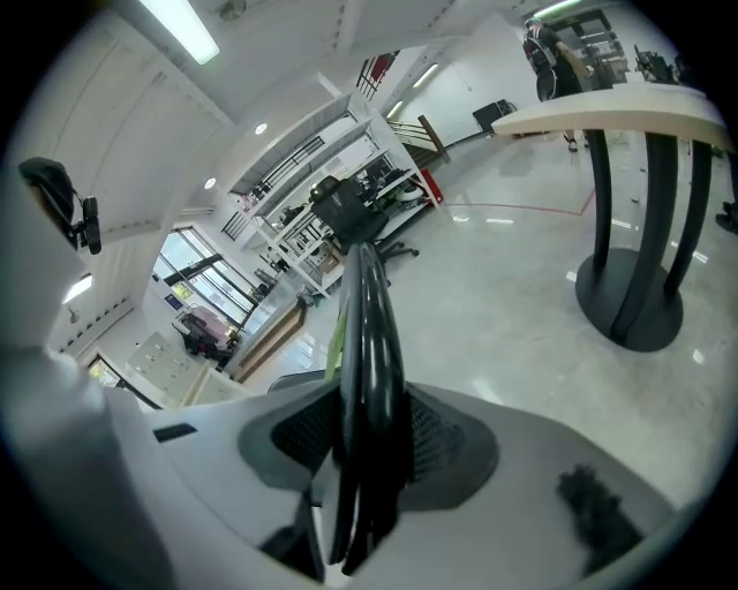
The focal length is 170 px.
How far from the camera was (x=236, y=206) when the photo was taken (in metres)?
1.521

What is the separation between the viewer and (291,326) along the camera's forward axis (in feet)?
7.484

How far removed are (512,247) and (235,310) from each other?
6.534 m

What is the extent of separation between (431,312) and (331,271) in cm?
177.0

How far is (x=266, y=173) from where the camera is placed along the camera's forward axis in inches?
72.19

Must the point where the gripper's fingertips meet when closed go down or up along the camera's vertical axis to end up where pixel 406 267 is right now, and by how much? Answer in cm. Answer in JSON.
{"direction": "up", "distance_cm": 32.7}

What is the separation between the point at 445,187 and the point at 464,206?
1092 mm

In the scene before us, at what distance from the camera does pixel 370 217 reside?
5.622 ft

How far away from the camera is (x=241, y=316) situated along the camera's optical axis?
4.788m

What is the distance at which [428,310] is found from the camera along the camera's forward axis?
1.075 meters

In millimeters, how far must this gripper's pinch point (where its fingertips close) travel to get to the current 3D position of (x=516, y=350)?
798

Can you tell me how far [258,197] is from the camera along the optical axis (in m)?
1.650

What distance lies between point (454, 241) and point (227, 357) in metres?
4.617

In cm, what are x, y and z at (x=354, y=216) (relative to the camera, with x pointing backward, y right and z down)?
(-170.0, -19.1, -84.5)

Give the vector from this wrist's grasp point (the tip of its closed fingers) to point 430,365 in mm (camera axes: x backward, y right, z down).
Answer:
(-710, 295, 290)

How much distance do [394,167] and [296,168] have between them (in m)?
1.453

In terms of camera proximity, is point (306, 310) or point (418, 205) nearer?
point (418, 205)

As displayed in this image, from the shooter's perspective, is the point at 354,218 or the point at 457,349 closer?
the point at 457,349

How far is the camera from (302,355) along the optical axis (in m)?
1.726

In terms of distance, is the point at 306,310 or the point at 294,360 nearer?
the point at 294,360

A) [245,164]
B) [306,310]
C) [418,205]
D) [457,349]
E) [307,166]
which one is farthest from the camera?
[245,164]

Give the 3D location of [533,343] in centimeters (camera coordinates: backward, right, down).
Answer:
(-55.9, 66.4, 19.3)

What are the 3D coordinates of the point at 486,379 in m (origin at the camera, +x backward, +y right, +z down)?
(-0.607, 0.465, 0.339)

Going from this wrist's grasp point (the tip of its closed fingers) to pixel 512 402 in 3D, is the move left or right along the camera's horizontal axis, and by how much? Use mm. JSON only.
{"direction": "right", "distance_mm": 524}

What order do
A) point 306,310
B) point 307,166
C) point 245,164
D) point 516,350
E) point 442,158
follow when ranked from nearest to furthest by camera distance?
1. point 516,350
2. point 307,166
3. point 306,310
4. point 442,158
5. point 245,164

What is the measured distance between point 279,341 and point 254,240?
684.0 cm

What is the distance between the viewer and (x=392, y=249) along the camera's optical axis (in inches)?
73.62
